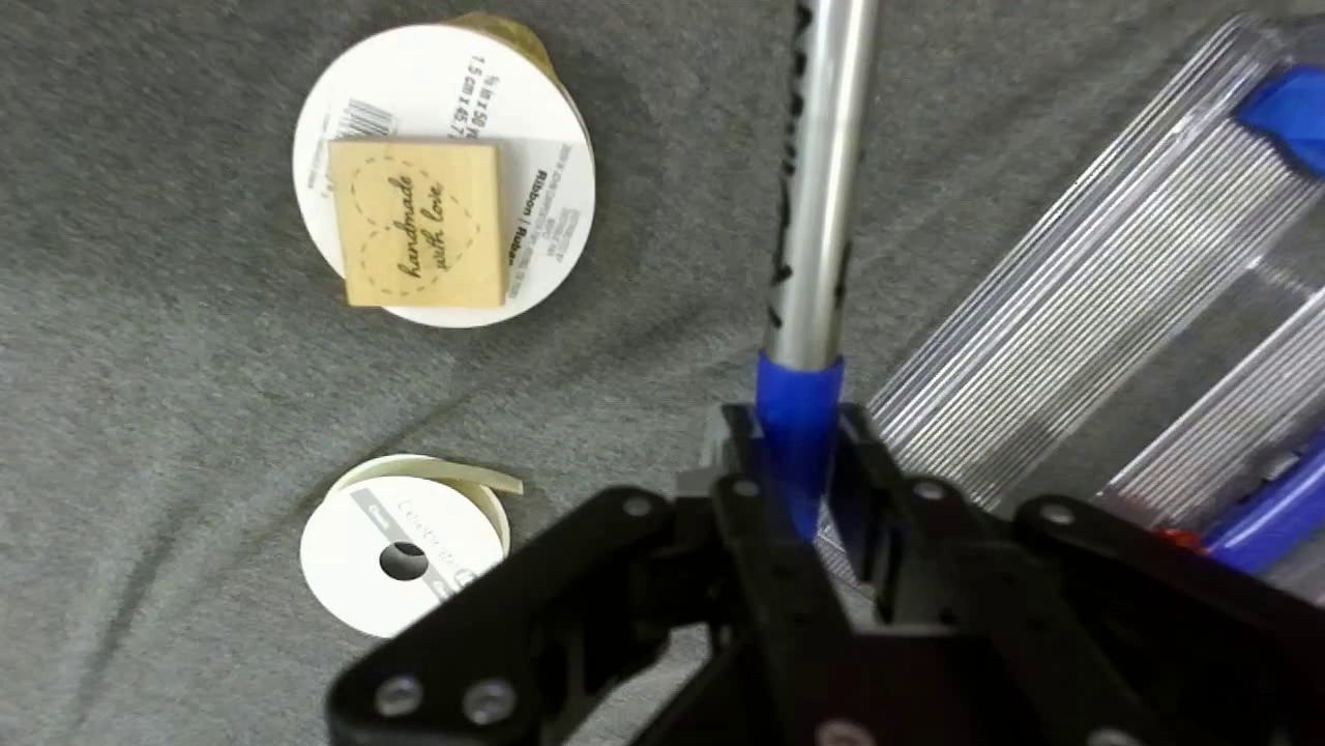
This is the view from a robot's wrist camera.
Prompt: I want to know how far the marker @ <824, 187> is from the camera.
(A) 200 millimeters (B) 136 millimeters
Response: (B) 136 millimeters

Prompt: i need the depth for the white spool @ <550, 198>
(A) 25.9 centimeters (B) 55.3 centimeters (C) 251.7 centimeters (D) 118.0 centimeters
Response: (A) 25.9 centimeters

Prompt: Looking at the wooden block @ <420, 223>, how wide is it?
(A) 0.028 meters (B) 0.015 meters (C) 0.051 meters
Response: (C) 0.051 meters

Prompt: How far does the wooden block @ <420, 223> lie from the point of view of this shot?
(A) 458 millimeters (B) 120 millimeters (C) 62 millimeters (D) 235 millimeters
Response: (D) 235 millimeters

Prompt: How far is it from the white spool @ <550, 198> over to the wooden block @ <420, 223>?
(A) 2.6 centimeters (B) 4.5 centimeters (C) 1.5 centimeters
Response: (B) 4.5 centimeters

